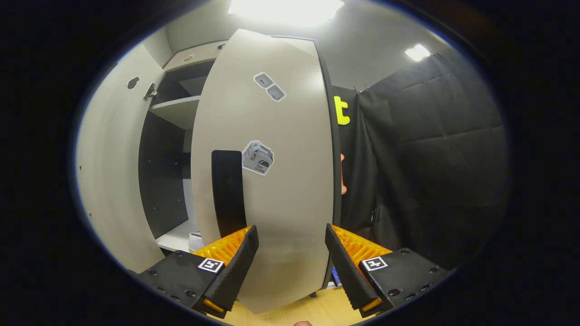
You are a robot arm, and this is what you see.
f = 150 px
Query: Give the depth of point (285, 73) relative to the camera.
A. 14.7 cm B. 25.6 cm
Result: B. 25.6 cm
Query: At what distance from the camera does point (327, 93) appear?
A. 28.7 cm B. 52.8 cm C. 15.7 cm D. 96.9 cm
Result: A. 28.7 cm
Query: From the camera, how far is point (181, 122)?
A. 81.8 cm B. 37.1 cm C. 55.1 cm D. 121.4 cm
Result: B. 37.1 cm
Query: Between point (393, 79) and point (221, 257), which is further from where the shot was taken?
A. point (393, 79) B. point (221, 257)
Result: A. point (393, 79)
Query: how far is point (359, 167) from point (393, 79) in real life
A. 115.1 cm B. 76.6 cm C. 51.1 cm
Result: B. 76.6 cm
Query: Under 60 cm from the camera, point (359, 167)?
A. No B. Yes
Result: A. No
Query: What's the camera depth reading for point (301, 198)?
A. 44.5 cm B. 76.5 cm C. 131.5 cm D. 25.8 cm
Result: D. 25.8 cm
